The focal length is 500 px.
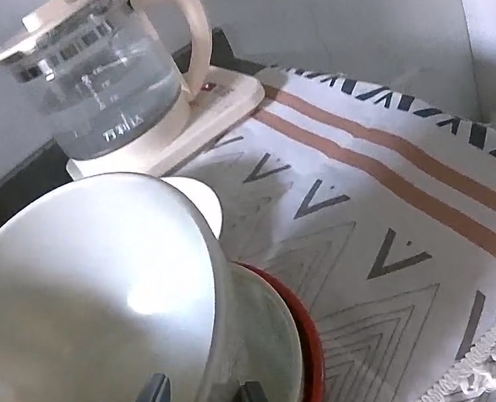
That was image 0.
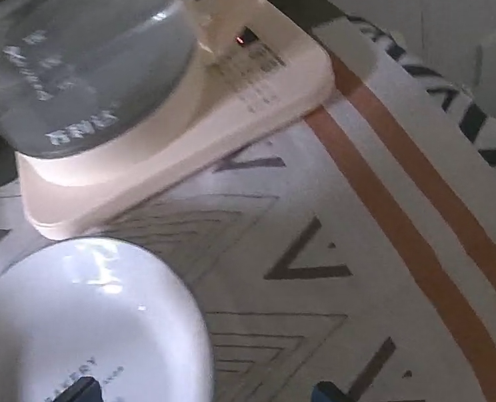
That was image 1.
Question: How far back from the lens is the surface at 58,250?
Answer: 269 mm from the camera.

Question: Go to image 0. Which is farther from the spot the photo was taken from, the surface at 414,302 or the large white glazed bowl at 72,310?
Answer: The surface at 414,302 sits farther back.

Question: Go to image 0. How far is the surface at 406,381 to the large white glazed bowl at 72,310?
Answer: I get 183 mm.

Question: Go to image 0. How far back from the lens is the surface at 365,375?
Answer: Around 266 mm.

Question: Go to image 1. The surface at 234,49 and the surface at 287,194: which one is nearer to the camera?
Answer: Pretty sure it's the surface at 287,194.

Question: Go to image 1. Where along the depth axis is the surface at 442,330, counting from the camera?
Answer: About 218 mm.

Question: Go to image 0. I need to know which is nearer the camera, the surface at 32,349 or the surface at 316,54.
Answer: the surface at 32,349

